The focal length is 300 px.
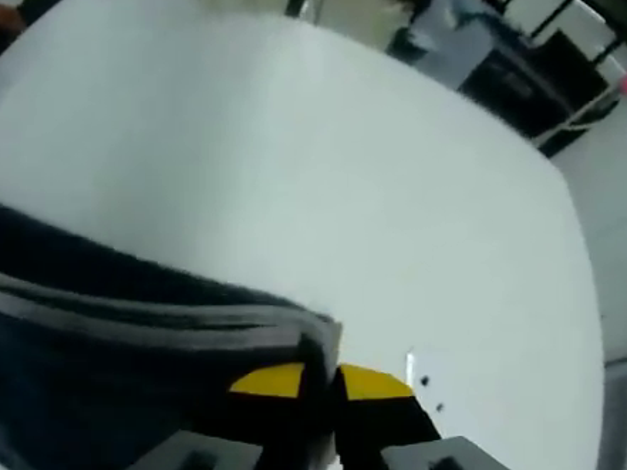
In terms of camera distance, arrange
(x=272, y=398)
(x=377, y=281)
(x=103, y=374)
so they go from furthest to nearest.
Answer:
(x=377, y=281) → (x=103, y=374) → (x=272, y=398)

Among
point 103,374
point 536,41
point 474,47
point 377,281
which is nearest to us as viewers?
point 103,374

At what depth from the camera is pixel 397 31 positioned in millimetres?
1833

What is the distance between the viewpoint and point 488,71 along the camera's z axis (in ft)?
4.905

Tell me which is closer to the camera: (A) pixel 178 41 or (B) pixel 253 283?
(B) pixel 253 283

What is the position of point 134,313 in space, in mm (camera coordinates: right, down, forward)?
(-110, 49, 158)

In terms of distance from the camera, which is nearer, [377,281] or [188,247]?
[188,247]

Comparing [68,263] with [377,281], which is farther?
[377,281]

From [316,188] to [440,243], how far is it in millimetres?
146

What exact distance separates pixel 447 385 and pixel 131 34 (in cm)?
52.6

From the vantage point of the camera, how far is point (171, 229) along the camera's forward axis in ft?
0.678

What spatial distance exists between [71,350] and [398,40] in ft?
7.858

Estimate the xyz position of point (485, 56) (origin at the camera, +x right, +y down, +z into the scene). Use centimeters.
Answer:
(106.2, -109.9, 139.8)

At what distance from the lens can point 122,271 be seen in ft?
0.552

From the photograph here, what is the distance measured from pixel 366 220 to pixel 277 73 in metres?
0.202

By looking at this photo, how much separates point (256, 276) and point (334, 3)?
2903 mm

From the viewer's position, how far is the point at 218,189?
0.764ft

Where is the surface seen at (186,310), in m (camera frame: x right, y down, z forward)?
(-0.079, 0.048, 0.174)

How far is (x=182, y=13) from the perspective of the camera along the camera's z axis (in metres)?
0.306

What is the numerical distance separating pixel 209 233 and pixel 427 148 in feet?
0.954

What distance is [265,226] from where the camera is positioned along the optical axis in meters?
0.237

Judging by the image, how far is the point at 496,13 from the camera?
1.396 metres

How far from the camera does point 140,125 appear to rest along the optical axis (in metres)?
0.226
